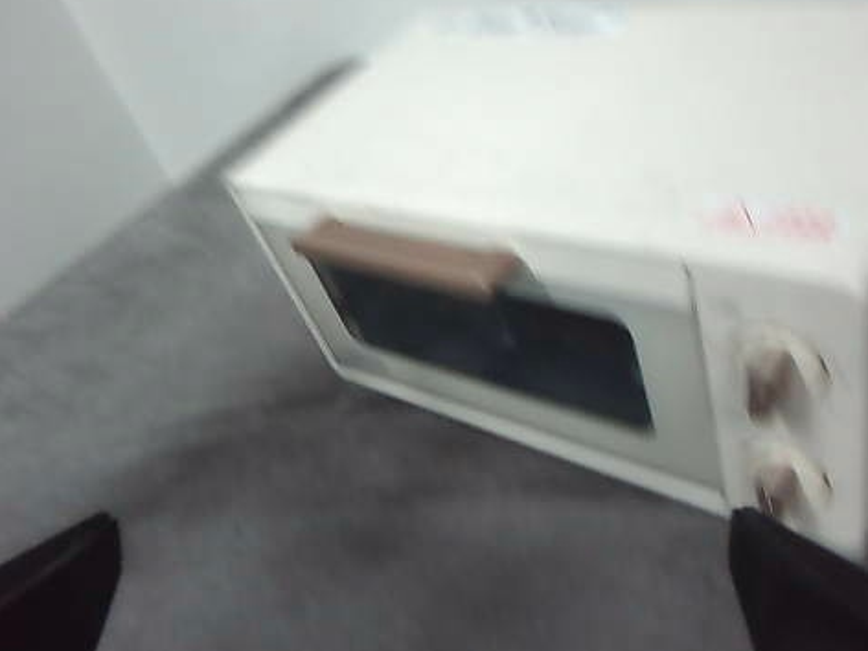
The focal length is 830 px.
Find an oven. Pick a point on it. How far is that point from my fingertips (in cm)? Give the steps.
Where the fingertips would meet: at (429, 537), depth ≈ 12.3 cm
Oven: at (648, 122), depth ≈ 38.8 cm
Ahead = object depth - fingertip depth = 38.8 - 12.3 = 26.5 cm
Right of the fingertips ≈ 10.4 cm
Down from the fingertips ≈ -13.0 cm
Straight-line distance = √(ahead² + right² + down²) = √(26.5² + 10.4² + (-13.0)²) = 31.3 cm
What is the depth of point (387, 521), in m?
0.53
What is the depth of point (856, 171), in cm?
31.7
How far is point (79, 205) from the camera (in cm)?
162.1
